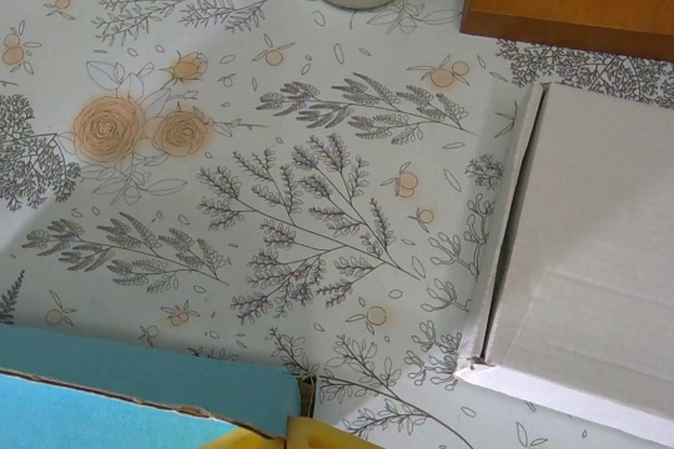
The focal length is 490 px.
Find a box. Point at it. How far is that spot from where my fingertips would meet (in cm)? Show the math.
Where the fingertips would meet: at (284, 445), depth ≈ 9.3 cm
Box: at (569, 329), depth ≈ 19.3 cm
Forward = object depth - fingertip depth = 19.3 - 9.3 = 10.0 cm
Right of the fingertips ≈ 11.5 cm
Down from the fingertips ≈ -0.8 cm
Straight-line distance = √(forward² + right² + down²) = √(10.0² + 11.5² + (-0.8)²) = 15.3 cm
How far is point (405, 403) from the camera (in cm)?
22.2
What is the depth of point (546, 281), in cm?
19.7
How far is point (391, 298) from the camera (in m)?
0.23
